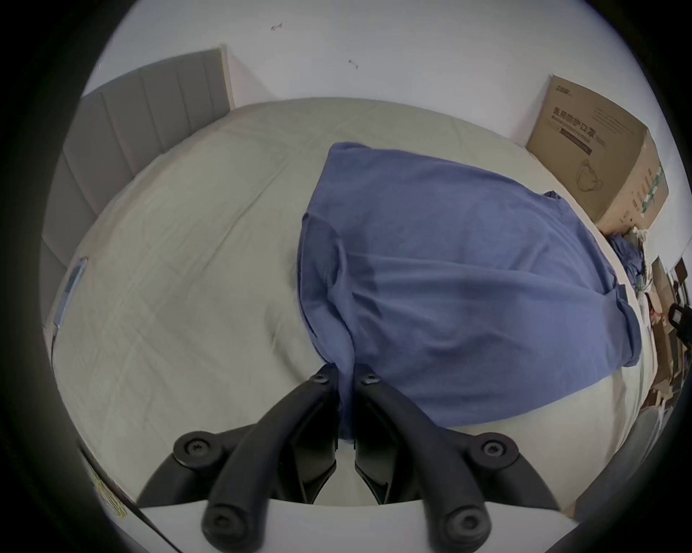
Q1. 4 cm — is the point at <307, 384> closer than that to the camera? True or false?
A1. False.

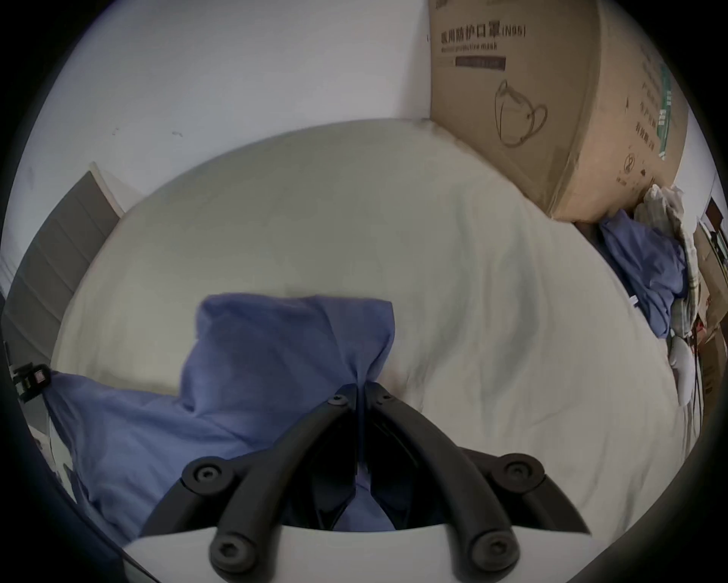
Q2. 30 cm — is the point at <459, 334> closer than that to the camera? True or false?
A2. True.

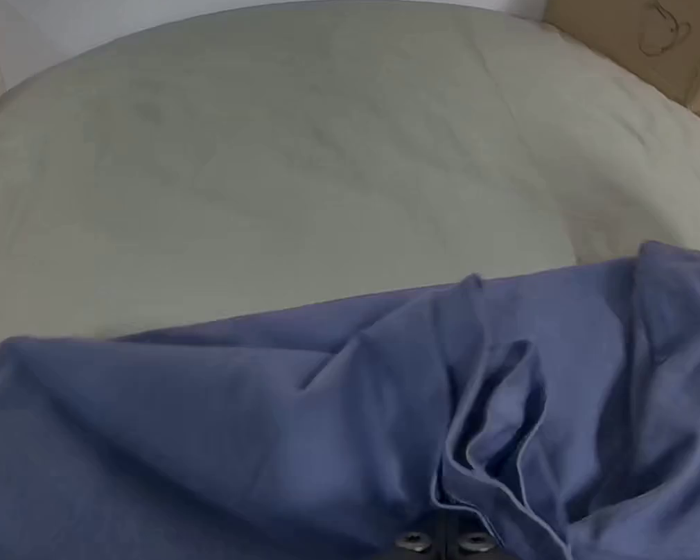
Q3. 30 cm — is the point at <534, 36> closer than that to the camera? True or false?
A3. False.

